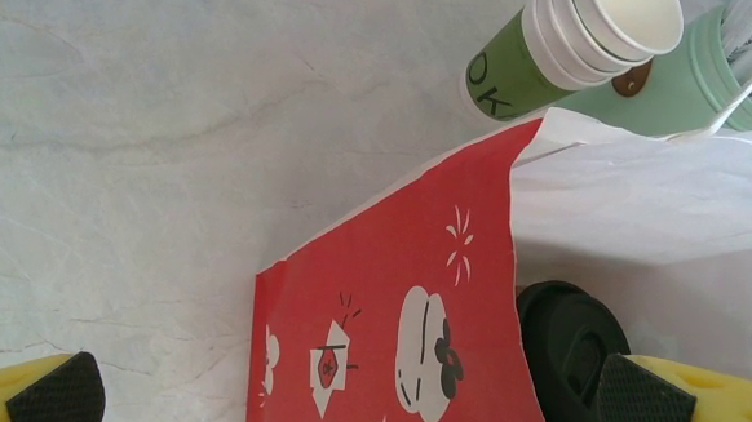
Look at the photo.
Question: Does the pale green holder near (691, 83) appear somewhere other than left of the photo's centre?
Answer: yes

Question: Ignoring the half of the frame that the black lid is in, which half remains to look at, right or left?
Answer: left

Question: Which side of the image centre has room free of the pale green holder near (691, 83), left or right?
Answer: left

